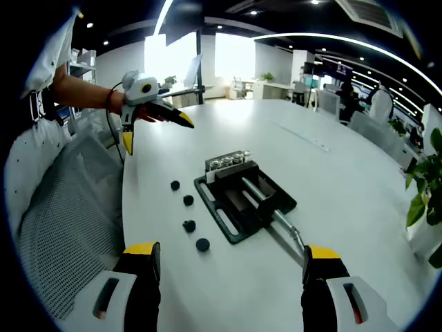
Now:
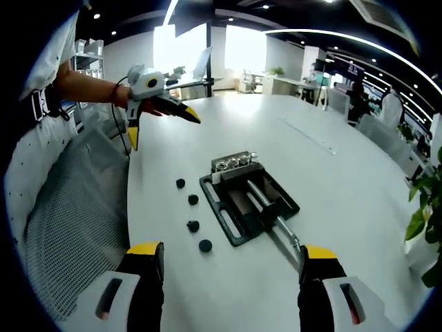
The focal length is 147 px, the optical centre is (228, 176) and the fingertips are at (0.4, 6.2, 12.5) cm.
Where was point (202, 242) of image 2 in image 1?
[199, 241]
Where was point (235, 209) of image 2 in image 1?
[232, 207]
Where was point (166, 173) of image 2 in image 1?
[161, 177]
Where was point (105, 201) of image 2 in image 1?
[101, 209]
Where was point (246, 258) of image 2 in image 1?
[244, 255]
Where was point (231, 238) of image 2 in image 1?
[229, 235]
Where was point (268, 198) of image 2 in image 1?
[263, 193]
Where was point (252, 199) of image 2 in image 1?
[248, 197]
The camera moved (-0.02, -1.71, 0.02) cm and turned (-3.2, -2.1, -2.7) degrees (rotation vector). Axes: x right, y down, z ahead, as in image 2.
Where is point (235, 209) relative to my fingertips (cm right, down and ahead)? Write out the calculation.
Match in image 1: (232, 207)
Lens distortion: too large to triangulate
Depth by eye: about 22.4 cm
Right of the camera: about 1.2 cm
Down from the camera: about 5.2 cm
Offset = (right, down, depth) - fingertips = (1.2, 5.2, 22.4) - (0.4, 6.2, 12.5) = (0.8, -1.0, 9.9) cm
Would the fingertips close on that exact spot? no
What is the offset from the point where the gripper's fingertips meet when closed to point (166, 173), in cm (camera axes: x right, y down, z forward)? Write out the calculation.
Match in image 1: (161, 177)
Lens distortion: small
Without the rotation = (161, 177) rotated by (3.2, 2.1, 2.7) degrees = (168, 166)
Disparity in y = 166 - 173 = -7 px, too small to triangulate
Depth by eye: about 30.5 cm
Right of the camera: about -13.6 cm
Down from the camera: about -0.5 cm
Offset = (right, down, depth) - fingertips = (-13.6, -0.5, 30.5) - (0.4, 6.2, 12.5) = (-14.0, -6.7, 18.0) cm
Would the fingertips close on that exact spot? no
